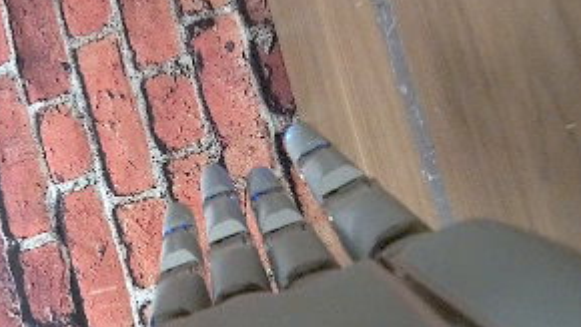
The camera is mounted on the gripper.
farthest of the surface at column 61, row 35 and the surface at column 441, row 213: the surface at column 61, row 35
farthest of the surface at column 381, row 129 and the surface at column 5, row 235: the surface at column 5, row 235
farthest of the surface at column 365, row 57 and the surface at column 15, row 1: the surface at column 15, row 1
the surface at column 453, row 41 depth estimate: 218mm
